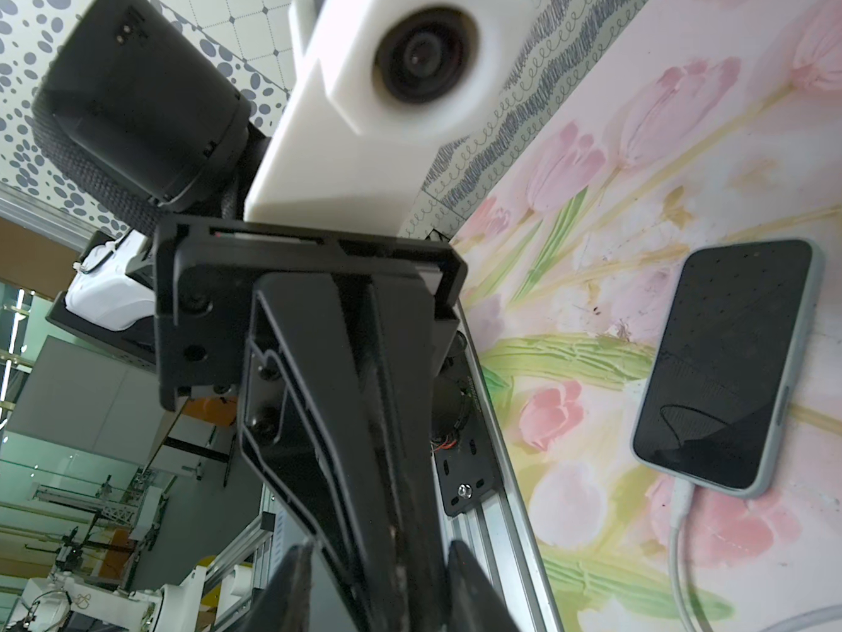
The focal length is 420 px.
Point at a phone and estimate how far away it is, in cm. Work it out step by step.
Pixel: (728, 359)
Endpoints: (695, 482), (757, 243)
Size in pixels = sqrt((757 - 695)^2 + (482 - 243)^2) = 247 px
Physical size: about 14.8 cm
Distance from the camera = focal length * physical size / size in pixels = 420 * 14.8 / 247 = 25.2 cm
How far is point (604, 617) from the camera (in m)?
0.279
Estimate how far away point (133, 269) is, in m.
0.250
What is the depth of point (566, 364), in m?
0.376
